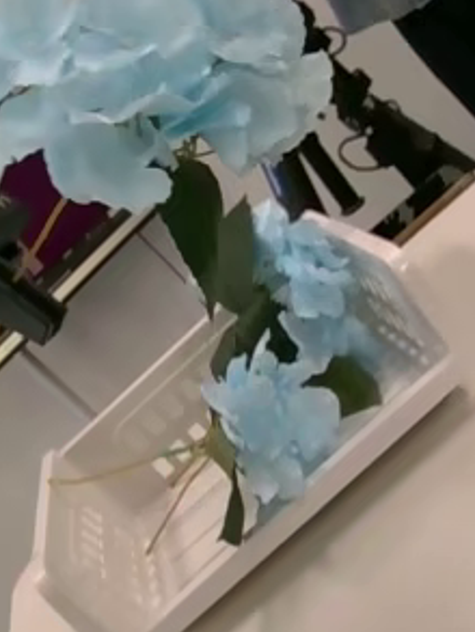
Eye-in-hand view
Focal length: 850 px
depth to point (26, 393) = 237.7 centimeters.
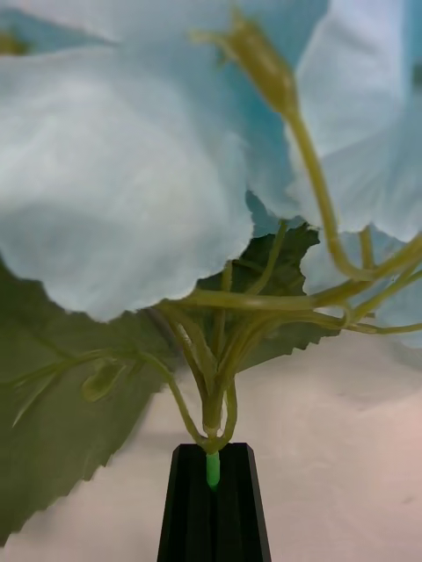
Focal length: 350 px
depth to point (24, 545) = 11.1 centimeters.
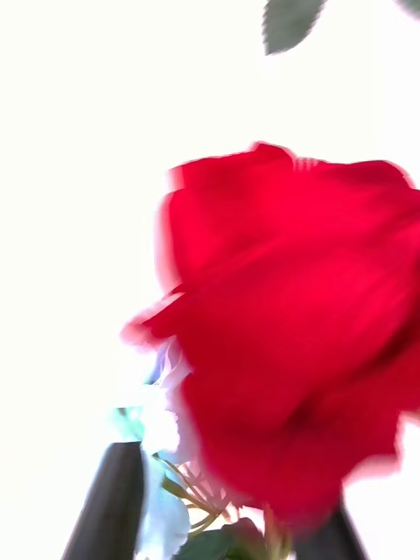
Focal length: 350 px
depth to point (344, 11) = 15.8 centimeters.
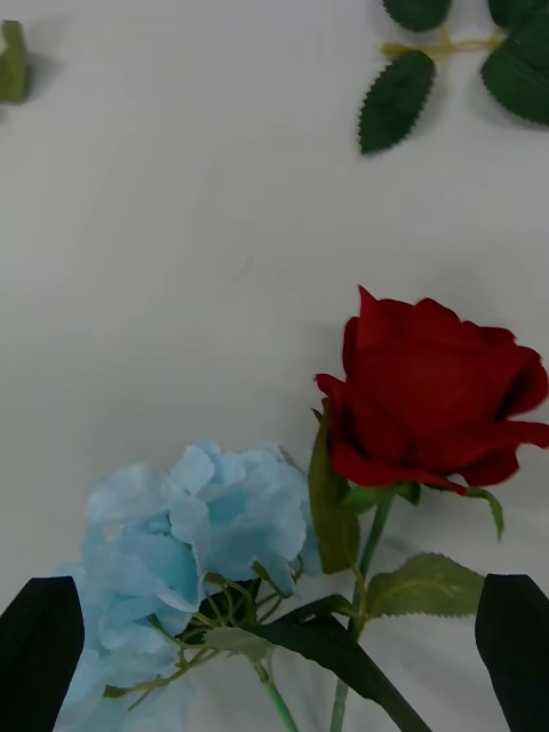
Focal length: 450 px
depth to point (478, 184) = 19.3 centimeters.
